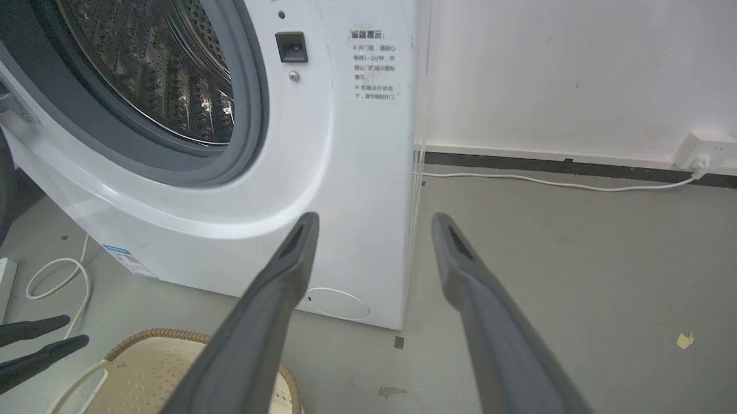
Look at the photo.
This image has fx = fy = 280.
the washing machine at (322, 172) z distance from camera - 276 mm
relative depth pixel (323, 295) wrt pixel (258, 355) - 405 mm
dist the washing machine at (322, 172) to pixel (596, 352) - 567 mm
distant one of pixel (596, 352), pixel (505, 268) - pixel (505, 268)
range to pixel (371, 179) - 267 mm
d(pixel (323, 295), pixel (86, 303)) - 599 mm
